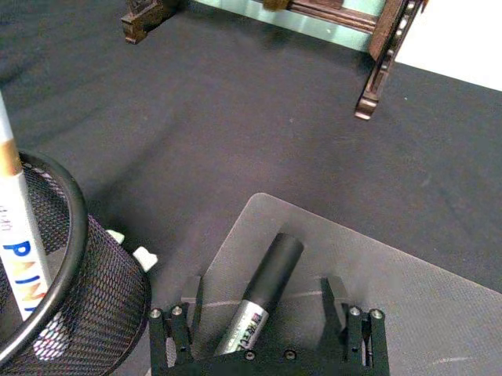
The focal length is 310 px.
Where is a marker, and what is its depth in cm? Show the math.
Location: (267, 285)
Edges: (246, 291), (275, 306)
Span in pixels = sqrt((275 - 246)^2 + (306 - 291)^2) = 33 px
True span ≈ 1.8 cm
Depth = focal length * true span / span in pixels = 310 * 1.8 / 33 = 16.9 cm
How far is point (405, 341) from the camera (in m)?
0.17
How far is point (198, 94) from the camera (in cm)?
28.5
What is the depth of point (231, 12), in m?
0.36
